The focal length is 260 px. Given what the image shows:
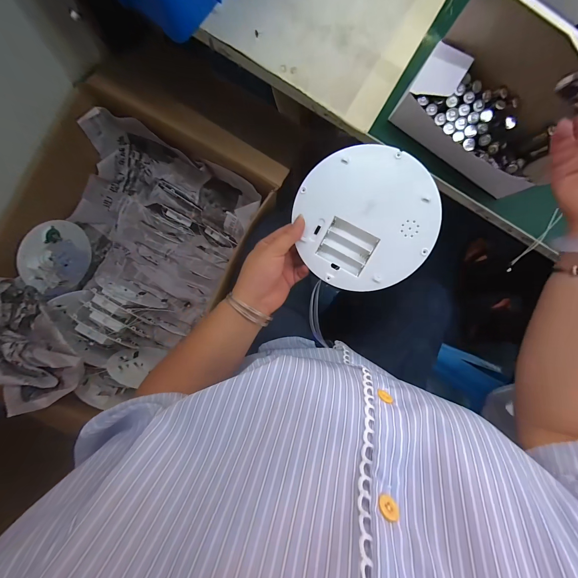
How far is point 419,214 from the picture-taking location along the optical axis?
0.271 m

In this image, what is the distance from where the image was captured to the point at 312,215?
0.977 ft

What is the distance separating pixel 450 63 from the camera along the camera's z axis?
267mm

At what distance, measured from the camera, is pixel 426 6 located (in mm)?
312

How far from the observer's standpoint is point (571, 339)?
0.754 feet

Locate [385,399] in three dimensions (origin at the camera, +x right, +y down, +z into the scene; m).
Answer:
(0.077, 0.088, 0.210)

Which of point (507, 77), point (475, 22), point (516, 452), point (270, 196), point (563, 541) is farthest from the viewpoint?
point (270, 196)

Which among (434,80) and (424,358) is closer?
(434,80)

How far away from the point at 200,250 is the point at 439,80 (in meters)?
0.523

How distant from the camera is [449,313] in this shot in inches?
19.63

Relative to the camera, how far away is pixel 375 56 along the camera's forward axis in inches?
12.41

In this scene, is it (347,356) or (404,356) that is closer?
(347,356)

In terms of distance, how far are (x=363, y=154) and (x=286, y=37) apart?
17.8cm

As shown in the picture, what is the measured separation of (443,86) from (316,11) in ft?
0.584

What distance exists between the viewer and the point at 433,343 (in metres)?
0.498

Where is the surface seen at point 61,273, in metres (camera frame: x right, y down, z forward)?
(-0.462, -0.032, 0.535)

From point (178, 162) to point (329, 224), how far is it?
454 millimetres

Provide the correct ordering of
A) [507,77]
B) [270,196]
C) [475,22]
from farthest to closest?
[270,196]
[507,77]
[475,22]

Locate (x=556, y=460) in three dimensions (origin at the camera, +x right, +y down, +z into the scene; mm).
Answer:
(220, 142, 217)

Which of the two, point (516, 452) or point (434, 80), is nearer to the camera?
point (516, 452)

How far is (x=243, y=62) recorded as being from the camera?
32.0 centimetres

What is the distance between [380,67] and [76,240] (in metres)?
0.628

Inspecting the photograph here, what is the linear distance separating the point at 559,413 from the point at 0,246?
2.753ft
